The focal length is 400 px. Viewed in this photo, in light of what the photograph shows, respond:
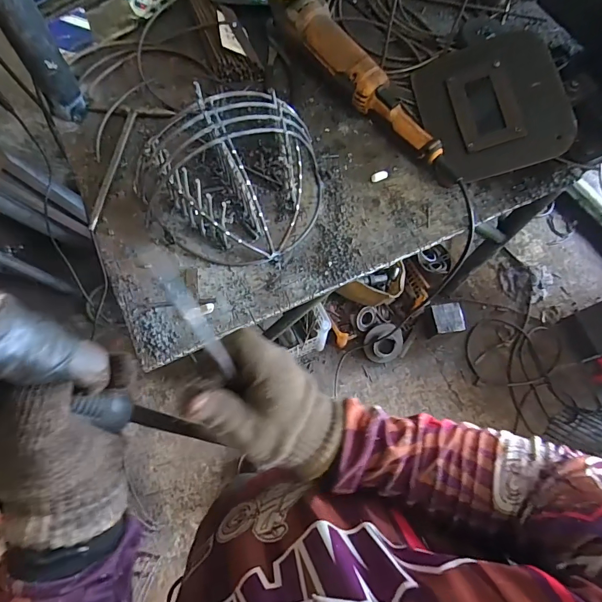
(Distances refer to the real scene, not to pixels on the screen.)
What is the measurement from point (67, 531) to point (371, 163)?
1.806 feet

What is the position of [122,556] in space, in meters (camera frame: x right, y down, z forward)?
(-0.125, 0.178, 0.276)

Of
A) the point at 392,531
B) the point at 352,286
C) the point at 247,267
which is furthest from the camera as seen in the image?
the point at 352,286

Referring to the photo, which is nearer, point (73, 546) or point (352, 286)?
point (73, 546)

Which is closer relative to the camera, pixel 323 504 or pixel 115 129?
pixel 323 504

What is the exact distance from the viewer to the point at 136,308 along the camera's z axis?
1.606ft

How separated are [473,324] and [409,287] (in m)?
0.265

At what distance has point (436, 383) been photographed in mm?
1359

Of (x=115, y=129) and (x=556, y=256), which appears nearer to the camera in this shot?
(x=115, y=129)

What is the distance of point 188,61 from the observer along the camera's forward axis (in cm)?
64.4

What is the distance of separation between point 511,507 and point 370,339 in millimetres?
1023

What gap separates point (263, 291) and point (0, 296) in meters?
0.334

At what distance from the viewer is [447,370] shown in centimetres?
136.9

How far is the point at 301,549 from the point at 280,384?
11.2cm

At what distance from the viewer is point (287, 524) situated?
11.79 inches

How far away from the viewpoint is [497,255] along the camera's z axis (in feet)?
4.969

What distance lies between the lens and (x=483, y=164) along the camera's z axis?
0.568 m

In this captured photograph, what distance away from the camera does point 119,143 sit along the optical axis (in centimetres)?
58.3

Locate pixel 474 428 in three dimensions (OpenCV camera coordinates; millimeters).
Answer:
(153, 112, 348)

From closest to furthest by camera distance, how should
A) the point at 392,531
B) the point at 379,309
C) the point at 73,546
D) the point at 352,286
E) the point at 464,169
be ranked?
the point at 73,546 → the point at 392,531 → the point at 464,169 → the point at 352,286 → the point at 379,309

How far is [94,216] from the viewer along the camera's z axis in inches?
20.69

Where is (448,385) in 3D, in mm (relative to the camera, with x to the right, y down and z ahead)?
(505, 291, 1359)

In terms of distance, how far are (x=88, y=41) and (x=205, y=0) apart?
0.653 ft
